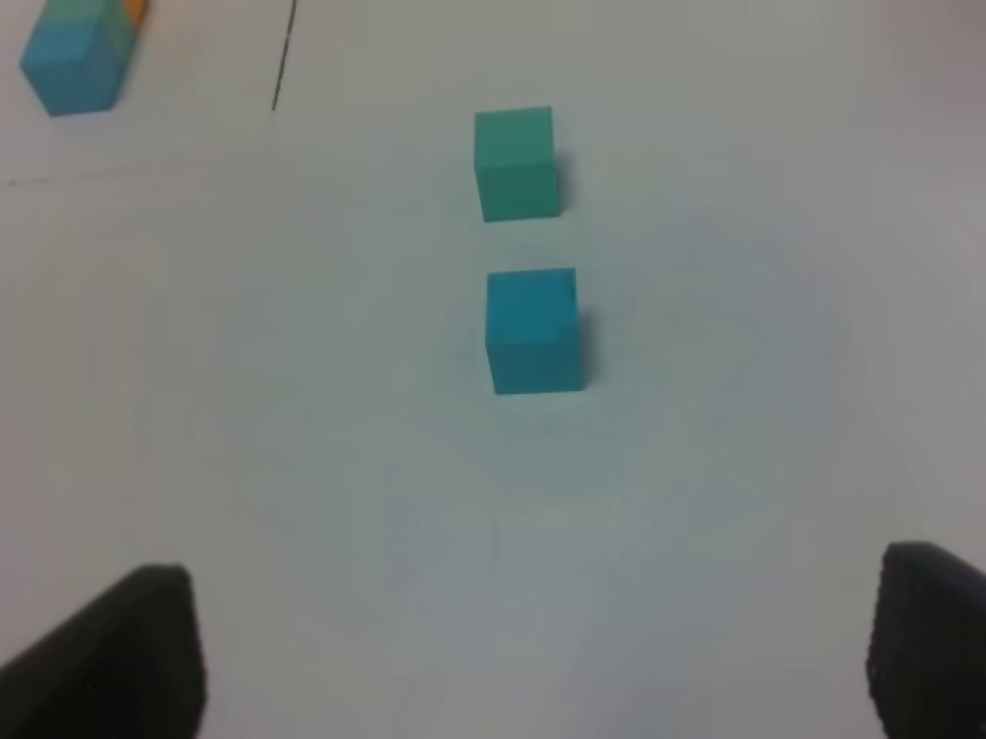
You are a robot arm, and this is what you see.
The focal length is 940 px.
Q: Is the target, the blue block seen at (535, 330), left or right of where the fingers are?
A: Right
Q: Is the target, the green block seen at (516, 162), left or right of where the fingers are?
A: Right
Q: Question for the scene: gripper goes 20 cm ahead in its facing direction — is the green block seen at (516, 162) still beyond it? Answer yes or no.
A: Yes
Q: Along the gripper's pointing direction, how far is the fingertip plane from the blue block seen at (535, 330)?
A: 25.4 cm
